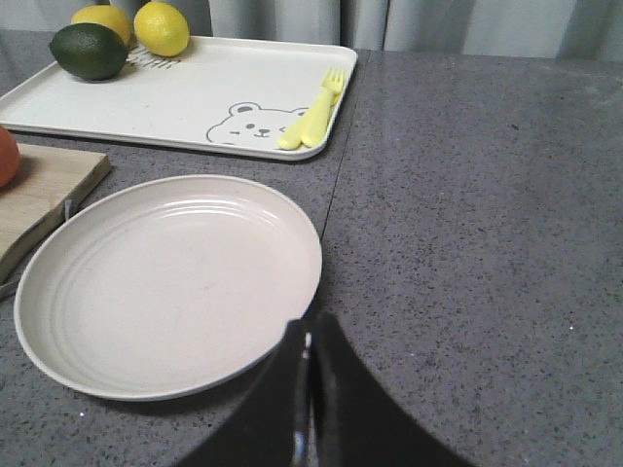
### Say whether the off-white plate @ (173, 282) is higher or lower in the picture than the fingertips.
higher

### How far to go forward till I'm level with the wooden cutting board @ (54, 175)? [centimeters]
31.0 cm

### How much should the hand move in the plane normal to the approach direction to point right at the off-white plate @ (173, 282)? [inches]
3.9 in left / 3.5 in down

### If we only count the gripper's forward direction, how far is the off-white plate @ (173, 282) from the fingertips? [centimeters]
20.6 cm

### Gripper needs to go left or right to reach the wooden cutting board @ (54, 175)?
left

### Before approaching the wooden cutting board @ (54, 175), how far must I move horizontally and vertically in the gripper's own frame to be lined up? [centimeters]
22.6 cm left / 3.9 cm down

